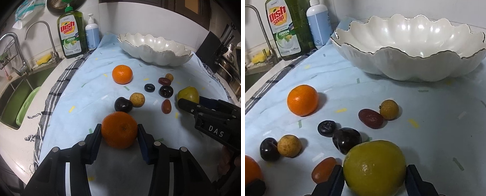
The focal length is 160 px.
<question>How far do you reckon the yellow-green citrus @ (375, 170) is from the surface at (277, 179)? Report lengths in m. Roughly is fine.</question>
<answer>0.11m</answer>
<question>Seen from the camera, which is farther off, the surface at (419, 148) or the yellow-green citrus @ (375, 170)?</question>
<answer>the surface at (419, 148)</answer>
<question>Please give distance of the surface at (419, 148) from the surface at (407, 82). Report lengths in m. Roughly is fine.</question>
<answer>0.12m</answer>
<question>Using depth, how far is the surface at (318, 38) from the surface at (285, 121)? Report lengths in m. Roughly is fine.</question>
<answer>0.30m</answer>
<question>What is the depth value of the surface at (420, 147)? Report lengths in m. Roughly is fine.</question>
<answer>0.14m</answer>
